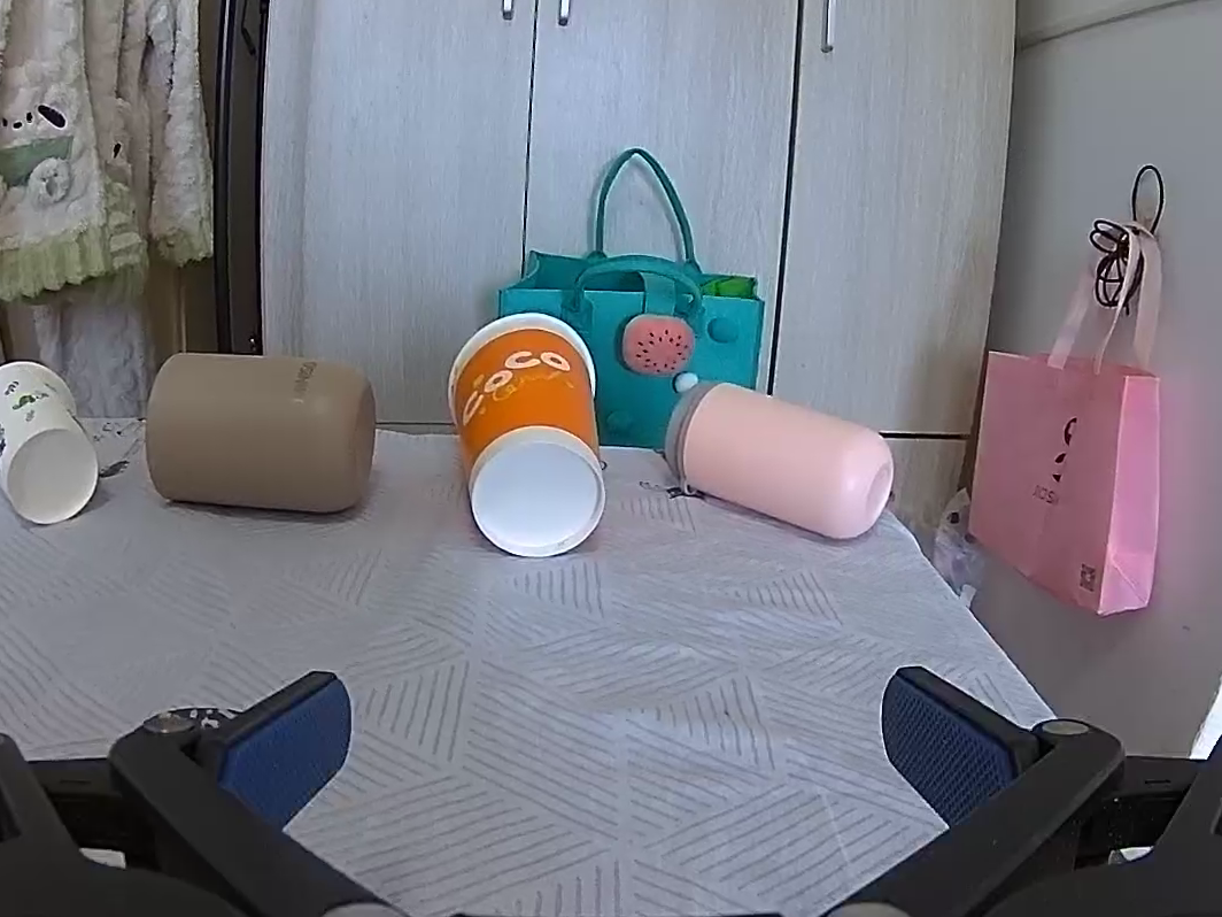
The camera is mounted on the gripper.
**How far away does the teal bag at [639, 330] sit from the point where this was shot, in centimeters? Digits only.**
92.1

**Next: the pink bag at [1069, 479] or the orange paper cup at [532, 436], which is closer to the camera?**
orange paper cup

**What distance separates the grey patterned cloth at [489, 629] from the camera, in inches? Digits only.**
12.9

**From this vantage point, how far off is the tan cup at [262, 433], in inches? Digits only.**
14.8

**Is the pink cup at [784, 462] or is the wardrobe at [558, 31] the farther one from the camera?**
wardrobe

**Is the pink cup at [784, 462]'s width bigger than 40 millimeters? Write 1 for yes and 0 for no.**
1

